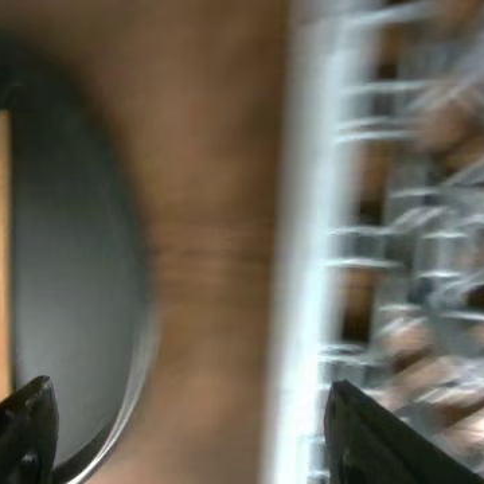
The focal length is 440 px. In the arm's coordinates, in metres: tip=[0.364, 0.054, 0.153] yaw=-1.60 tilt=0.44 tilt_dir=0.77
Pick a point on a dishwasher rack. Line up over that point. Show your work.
Dishwasher rack: pixel (459, 234)
Where the gripper would land: (276, 268)
Offset right in the image ~ 0.085 m
Offset up in the image ~ 0.025 m
Image right, in the arm's axes = (cos(yaw), sin(yaw)) = (cos(-1.60), sin(-1.60)) = (-0.029, -1.000)
Image up, in the arm's axes = (-sin(yaw), cos(yaw)) = (1.000, -0.029)
Move = offset right * image right + offset up * image up = 0.085 * (-0.029, -1.000) + 0.025 * (1.000, -0.029) = (0.023, -0.086) m
Target = tip + move = (0.364, 0.054) + (0.023, -0.086) = (0.387, -0.032) m
Distance to move = sqrt(0.023**2 + (-0.086)**2) = 0.089 m
Already lined up (within 0.02 m)? 0.089 >= 0.02, so no
